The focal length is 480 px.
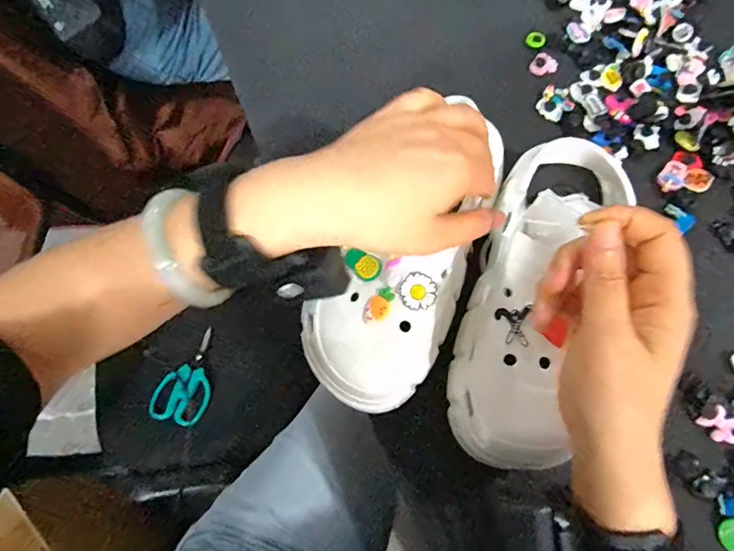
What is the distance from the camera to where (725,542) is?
1.084 ft

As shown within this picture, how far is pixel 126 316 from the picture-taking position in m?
0.285

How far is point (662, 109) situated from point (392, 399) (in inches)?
15.07

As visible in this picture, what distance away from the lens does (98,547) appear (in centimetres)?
66.4

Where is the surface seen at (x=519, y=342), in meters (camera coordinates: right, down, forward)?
(0.099, 0.044, 0.307)

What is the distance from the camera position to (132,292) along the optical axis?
0.269 meters

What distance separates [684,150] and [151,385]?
2.499 ft

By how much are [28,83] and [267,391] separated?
22.65 inches

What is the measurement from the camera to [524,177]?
379mm

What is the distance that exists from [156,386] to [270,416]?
0.180m

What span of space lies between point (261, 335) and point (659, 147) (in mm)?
602

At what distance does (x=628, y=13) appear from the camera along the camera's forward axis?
0.495 m

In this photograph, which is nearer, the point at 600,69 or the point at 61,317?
the point at 61,317

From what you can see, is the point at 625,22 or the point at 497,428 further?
the point at 625,22

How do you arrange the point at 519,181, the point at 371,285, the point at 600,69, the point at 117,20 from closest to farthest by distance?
the point at 371,285, the point at 519,181, the point at 600,69, the point at 117,20

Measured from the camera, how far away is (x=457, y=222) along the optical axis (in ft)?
0.891

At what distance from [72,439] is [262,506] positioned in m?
0.882

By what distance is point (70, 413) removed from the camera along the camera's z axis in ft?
3.848

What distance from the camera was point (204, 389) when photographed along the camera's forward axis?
2.484ft

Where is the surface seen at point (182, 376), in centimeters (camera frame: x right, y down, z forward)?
(-28.5, 15.7, 75.9)

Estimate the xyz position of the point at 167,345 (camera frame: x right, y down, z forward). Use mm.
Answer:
(-314, 111, 773)

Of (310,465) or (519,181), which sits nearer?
(519,181)

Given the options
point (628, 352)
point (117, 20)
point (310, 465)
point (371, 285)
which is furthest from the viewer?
point (117, 20)
